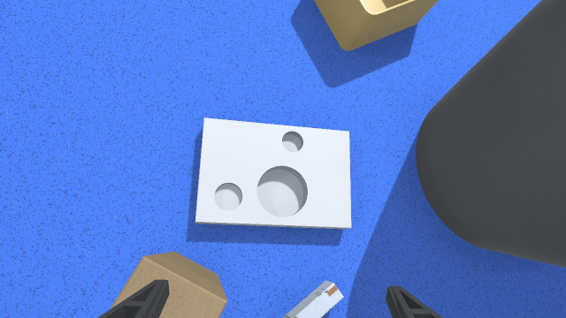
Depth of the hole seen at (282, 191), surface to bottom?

about 1.5 centimeters

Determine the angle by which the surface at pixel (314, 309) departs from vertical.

about 90°

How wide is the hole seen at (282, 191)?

about 4.6 centimeters

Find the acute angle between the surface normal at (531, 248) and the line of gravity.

about 81°

